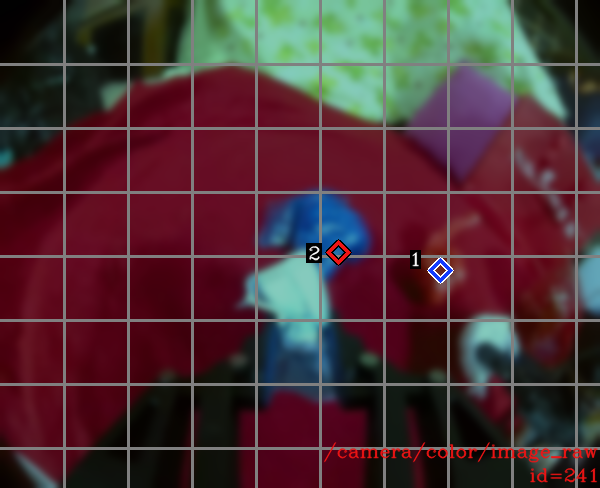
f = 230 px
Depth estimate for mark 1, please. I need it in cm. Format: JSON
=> {"answer_cm": 20.2}
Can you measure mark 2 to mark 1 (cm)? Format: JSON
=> {"answer_cm": 11.1}
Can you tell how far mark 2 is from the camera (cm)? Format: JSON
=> {"answer_cm": 19.5}
